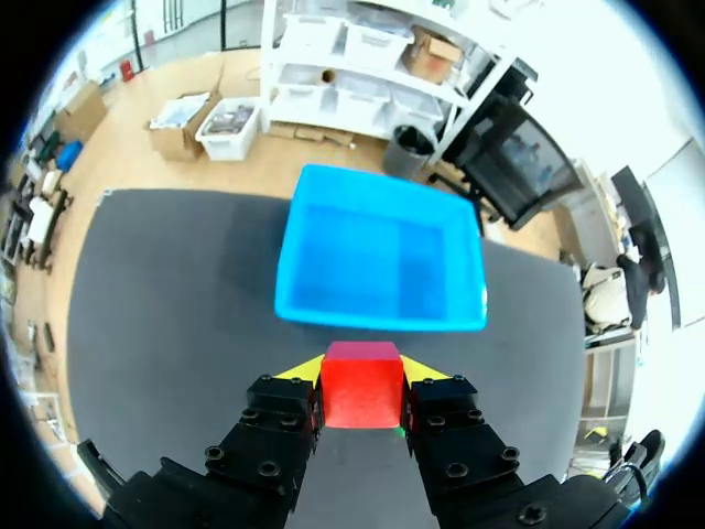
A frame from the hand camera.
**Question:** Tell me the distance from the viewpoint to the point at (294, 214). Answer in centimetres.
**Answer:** 21.8

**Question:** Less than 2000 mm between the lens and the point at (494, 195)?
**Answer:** yes

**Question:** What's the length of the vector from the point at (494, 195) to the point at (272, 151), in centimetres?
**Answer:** 123.9

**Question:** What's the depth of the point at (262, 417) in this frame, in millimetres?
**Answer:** 65

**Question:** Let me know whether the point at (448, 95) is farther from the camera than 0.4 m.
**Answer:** yes

